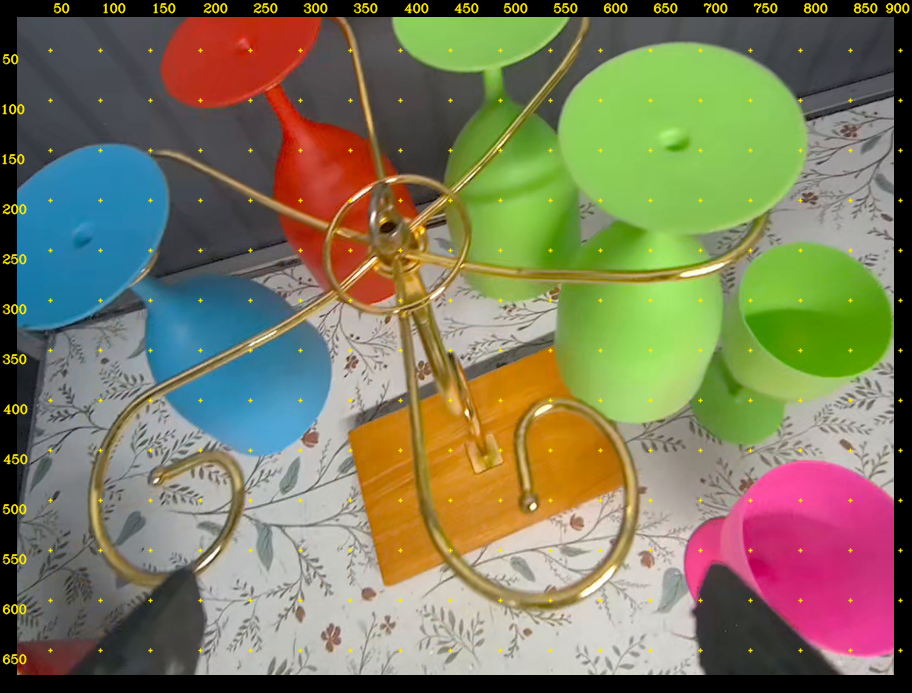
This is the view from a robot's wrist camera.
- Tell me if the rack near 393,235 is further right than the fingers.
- no
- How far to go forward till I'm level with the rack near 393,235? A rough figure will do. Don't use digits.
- thirteen centimetres
